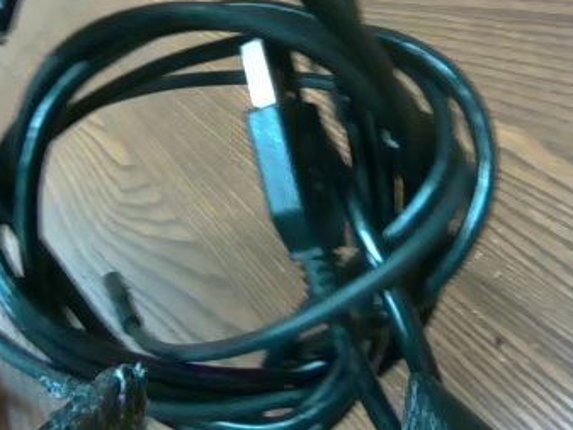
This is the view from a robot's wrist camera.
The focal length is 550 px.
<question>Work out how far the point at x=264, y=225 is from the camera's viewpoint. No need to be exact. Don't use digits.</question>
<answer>Thirty-four centimetres</answer>
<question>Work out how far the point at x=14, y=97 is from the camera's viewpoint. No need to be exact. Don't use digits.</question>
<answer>Seventy-one centimetres</answer>
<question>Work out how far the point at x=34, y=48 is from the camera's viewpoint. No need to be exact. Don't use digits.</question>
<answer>Seventy-eight centimetres</answer>
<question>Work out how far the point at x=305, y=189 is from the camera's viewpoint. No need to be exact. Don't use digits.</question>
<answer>Eleven centimetres</answer>
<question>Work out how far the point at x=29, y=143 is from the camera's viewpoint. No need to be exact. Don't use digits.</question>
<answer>Thirteen centimetres</answer>
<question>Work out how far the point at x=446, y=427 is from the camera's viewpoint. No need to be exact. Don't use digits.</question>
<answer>Seven centimetres</answer>
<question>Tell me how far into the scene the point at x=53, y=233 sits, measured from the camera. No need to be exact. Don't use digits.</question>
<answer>Forty-eight centimetres</answer>
